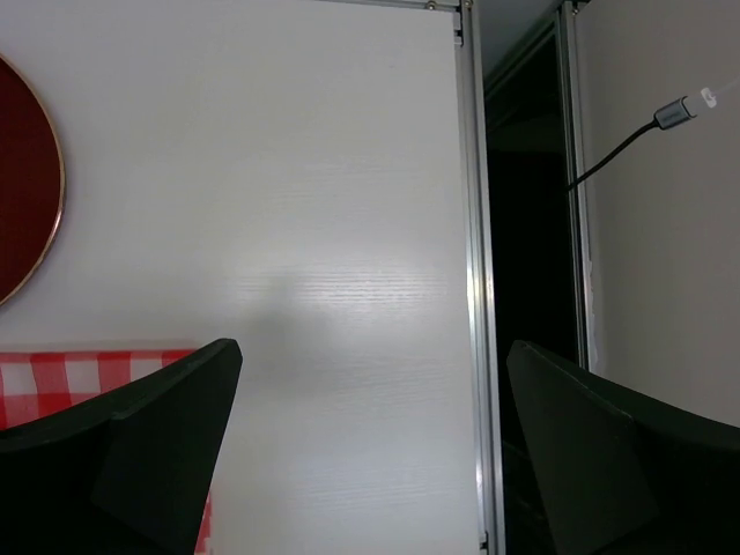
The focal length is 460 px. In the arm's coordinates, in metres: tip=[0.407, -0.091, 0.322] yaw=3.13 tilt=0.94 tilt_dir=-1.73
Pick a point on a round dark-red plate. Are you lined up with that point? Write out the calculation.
Round dark-red plate: pixel (31, 168)
Spot straight below the gripper: (313, 325)
Gap right in the picture ≈ -0.254 m
Gap up in the picture ≈ 0.145 m
Picture right, in the arm's axes = (cos(yaw), sin(yaw)) = (cos(3.13), sin(3.13)) = (-1.000, 0.012)
Picture up, in the arm's axes = (-sin(yaw), cos(yaw)) = (-0.012, -1.000)
Move = gap right × picture right + gap up × picture up = -0.254 × (-1.000, 0.012) + 0.145 × (-0.012, -1.000) = (0.252, -0.148) m
New position = tip + move = (0.407, -0.091) + (0.252, -0.148) = (0.659, -0.239) m
Distance to move = √(0.252² + (-0.148)²) = 0.292 m
Lined up (within 0.02 m)? 0.292 ≥ 0.02, so no
